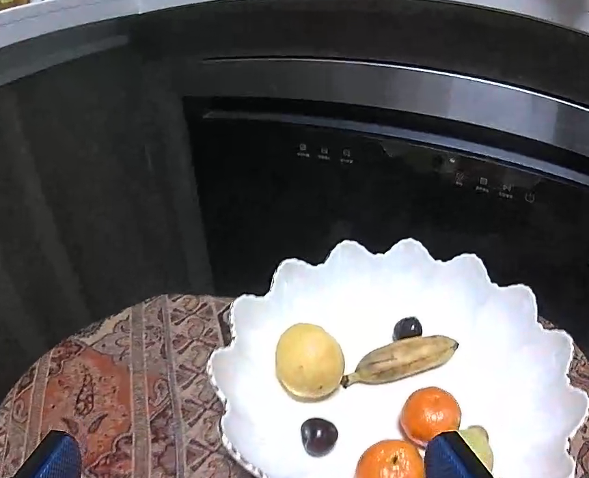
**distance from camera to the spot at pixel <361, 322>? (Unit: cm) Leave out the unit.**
38.1

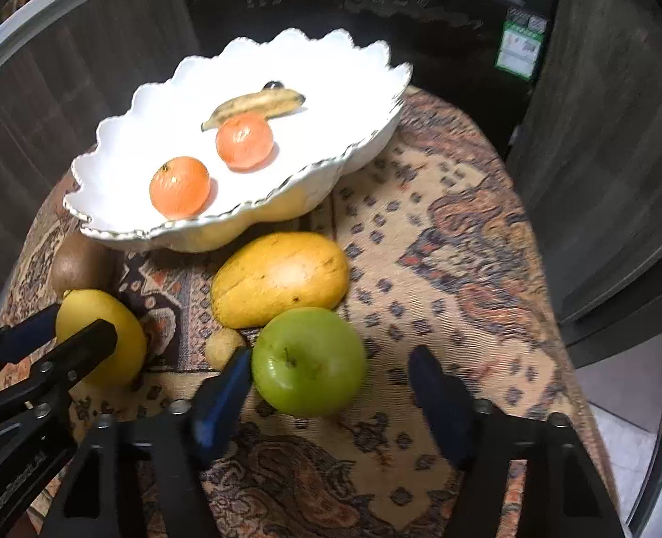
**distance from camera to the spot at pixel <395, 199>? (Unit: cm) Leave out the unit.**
18.8

